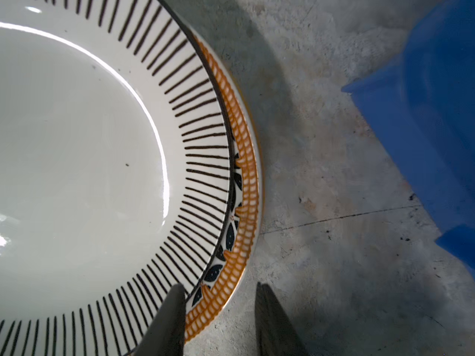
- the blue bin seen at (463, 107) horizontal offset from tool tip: 6.0 cm right
